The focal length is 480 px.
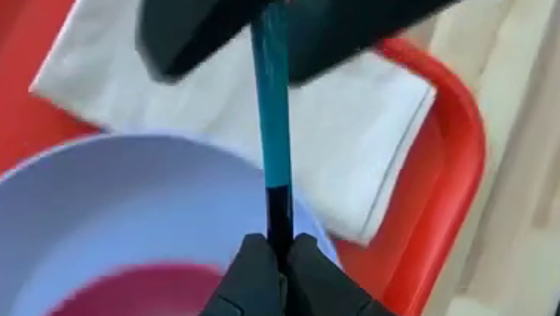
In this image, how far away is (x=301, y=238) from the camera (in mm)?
103

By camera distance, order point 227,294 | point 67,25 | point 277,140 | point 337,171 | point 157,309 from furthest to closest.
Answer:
point 337,171 → point 67,25 → point 157,309 → point 277,140 → point 227,294

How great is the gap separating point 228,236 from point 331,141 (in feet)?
0.305

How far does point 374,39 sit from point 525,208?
34.0 cm

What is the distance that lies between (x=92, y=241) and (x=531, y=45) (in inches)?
14.00

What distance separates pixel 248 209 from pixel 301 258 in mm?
223

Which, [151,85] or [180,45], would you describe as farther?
[151,85]

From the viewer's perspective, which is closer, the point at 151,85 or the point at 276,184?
the point at 276,184

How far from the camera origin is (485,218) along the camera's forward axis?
1.237ft

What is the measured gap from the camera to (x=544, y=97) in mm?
395

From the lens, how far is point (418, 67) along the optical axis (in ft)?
1.100

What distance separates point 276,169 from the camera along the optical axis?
98 mm

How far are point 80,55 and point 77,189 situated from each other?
0.079 m

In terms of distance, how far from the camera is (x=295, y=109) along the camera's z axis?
1.050 feet

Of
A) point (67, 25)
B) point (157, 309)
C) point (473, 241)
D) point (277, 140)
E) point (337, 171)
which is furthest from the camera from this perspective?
point (473, 241)

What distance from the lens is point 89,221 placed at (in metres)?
0.276

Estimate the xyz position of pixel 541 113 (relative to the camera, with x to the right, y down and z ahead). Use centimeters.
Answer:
(20.5, -3.5, 39.4)

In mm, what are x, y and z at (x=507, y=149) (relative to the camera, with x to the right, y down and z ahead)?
(175, -6, 384)

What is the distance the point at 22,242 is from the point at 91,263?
0.044 metres

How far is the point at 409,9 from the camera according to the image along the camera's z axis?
0.097 metres

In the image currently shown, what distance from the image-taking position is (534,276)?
0.389 m

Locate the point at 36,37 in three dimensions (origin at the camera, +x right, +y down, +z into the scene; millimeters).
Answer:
(-148, -73, 283)
